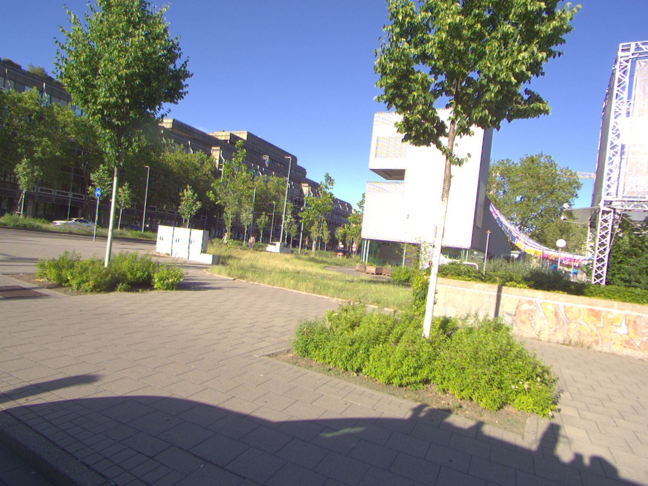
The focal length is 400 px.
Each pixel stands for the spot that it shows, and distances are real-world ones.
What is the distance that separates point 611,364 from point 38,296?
9.53 meters

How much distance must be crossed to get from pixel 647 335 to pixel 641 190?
24.7 ft

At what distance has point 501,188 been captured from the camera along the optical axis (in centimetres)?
7919

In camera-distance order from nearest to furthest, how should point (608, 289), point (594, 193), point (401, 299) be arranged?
point (401, 299)
point (608, 289)
point (594, 193)

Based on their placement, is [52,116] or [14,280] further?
[52,116]

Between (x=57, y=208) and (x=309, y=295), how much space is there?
76472 millimetres

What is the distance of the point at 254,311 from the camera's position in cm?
740

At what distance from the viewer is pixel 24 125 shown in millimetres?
52655

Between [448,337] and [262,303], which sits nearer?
[448,337]

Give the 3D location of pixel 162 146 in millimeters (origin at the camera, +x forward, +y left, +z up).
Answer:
(9338, 3749, 2150)

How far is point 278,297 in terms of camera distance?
9.42 meters

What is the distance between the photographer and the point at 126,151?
899 cm

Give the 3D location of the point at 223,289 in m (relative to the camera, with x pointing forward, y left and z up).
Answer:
(9.51, 2.40, -1.08)

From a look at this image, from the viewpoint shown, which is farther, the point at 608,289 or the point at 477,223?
the point at 477,223

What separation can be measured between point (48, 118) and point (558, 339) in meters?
62.1

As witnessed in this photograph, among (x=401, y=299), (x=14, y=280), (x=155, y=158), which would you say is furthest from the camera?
(x=401, y=299)

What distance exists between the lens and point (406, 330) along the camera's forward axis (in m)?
5.96

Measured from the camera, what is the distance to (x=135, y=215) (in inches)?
3018

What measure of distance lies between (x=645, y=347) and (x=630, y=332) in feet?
1.01

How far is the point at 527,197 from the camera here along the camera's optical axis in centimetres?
6573

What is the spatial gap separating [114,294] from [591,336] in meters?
9.04

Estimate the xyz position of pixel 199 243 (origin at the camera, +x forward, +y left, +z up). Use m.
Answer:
(18.82, 5.84, -0.01)

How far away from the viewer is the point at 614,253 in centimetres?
1394
